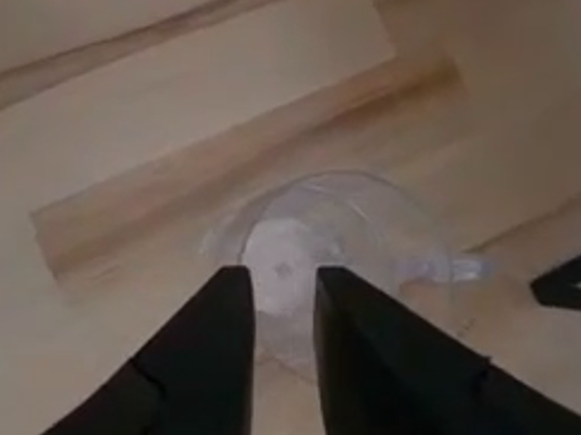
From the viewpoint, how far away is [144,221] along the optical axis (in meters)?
0.318

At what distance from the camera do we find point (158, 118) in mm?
320

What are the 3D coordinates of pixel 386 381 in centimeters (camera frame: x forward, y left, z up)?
(7.6, -0.9, -1.5)

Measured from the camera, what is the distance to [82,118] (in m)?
0.310

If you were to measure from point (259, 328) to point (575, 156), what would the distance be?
17.3cm

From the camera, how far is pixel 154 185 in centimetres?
31.9

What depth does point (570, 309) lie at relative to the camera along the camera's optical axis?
0.369 metres

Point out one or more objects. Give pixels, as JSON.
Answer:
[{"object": "glass mug", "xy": [333, 244]}]

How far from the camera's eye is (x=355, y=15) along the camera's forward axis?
34.7cm

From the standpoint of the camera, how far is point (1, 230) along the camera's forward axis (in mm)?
301

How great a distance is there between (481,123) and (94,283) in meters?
0.189

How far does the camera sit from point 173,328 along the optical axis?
8.3 cm

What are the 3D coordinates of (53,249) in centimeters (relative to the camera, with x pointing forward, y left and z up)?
(30.7, 9.6, -1.3)

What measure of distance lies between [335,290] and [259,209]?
236 millimetres

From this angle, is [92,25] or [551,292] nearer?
[92,25]

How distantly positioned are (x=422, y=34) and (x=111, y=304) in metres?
0.183

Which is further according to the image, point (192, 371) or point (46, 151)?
point (46, 151)
